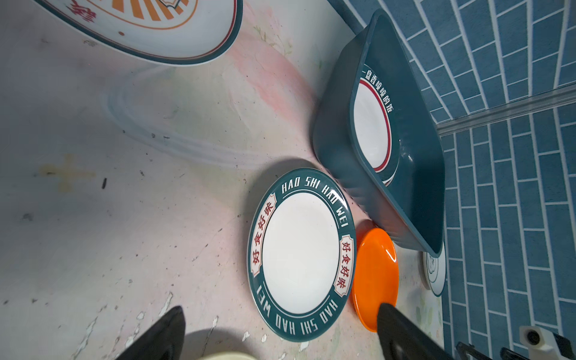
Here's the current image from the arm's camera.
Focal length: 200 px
The camera sees the spot at pixel (206,237) at a depth of 17.9 cm.
The camera sees the spot at pixel (228,161) at a depth of 19.8 cm.
The camera sees the spot at pixel (157,38) at a depth of 16.5 cm.
The camera sees the spot at pixel (471,175) at a depth of 65.2 cm.
The camera sees the spot at pixel (492,162) at a depth of 62.0 cm.
The camera sees the spot at pixel (183,333) at a depth of 9.1 cm.
The spot at pixel (228,161) lies at a distance from the spot at pixel (492,162) of about 82.2 cm.
The spot at pixel (92,217) has a depth from the camera of 13.3 cm.
